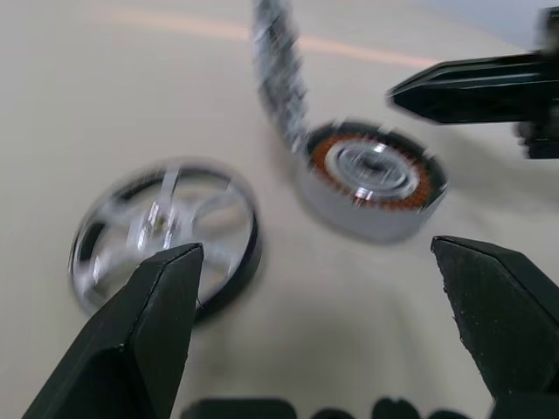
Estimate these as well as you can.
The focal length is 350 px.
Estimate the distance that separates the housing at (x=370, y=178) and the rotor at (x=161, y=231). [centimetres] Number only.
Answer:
11.7
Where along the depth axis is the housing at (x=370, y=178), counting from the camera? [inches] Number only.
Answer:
7.7
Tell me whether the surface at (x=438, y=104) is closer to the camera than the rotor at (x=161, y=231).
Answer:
no
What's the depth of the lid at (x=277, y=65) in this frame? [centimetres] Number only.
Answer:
16.4
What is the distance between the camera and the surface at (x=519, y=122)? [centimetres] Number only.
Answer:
18.7
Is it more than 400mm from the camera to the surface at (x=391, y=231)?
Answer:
no
